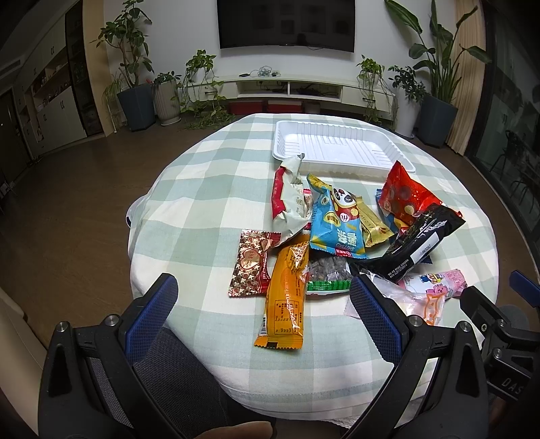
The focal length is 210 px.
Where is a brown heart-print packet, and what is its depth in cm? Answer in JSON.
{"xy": [252, 264], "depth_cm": 21.2}
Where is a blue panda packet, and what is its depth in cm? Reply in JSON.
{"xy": [337, 224], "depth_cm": 21.6}
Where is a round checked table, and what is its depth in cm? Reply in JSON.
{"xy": [209, 188], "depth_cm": 31.9}
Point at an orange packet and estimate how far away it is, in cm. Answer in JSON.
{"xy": [285, 290], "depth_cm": 17.7}
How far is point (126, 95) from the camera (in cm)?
163.4
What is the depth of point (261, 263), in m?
0.210
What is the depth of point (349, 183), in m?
0.322
